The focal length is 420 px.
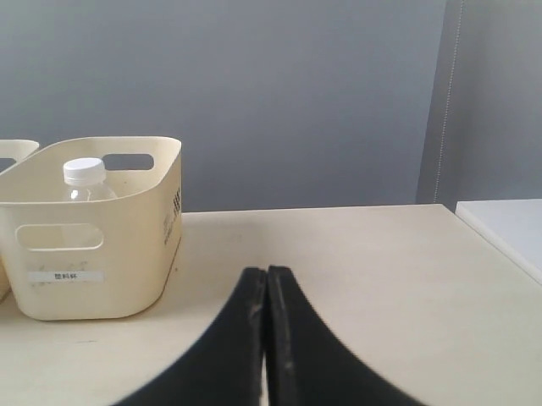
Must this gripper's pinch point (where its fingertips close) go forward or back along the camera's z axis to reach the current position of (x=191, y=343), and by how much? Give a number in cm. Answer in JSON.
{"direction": "forward", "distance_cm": 29.2}

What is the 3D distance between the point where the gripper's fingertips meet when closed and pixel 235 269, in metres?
0.42

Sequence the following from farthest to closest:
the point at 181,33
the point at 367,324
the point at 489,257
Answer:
the point at 181,33
the point at 489,257
the point at 367,324

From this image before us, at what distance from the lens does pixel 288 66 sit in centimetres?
90.1

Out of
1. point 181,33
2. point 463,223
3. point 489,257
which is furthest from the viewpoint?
point 181,33

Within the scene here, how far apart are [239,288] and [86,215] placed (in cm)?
32.9

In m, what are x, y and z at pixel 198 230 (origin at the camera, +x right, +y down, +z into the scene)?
(-0.108, 0.069, 0.632)

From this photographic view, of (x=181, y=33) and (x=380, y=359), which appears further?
(x=181, y=33)

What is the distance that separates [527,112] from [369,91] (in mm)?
305

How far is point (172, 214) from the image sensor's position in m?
0.51

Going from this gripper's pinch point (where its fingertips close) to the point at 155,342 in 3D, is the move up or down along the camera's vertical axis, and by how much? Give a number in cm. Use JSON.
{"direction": "down", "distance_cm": 12.3}

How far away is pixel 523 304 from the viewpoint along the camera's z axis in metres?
0.47

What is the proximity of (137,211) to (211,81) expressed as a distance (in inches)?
21.94

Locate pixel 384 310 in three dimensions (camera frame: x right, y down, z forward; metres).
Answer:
(0.125, 0.136, 0.455)

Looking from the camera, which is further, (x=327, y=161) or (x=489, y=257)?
(x=327, y=161)

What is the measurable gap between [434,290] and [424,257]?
0.07 meters

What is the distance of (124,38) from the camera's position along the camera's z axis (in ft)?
2.82

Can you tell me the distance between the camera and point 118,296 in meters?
0.43

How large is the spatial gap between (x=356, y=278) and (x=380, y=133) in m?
0.54

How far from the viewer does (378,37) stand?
2.927ft

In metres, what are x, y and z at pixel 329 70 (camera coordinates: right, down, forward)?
(0.131, -0.250, 0.910)

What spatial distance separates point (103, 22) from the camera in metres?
0.85

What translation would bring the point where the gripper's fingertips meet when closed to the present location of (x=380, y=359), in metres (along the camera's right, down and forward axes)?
(0.104, 0.130, 0.272)

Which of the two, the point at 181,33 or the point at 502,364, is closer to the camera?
the point at 502,364

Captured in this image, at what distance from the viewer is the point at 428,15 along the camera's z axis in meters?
0.88

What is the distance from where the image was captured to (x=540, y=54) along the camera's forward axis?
2.463 feet

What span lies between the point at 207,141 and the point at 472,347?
69.4 centimetres
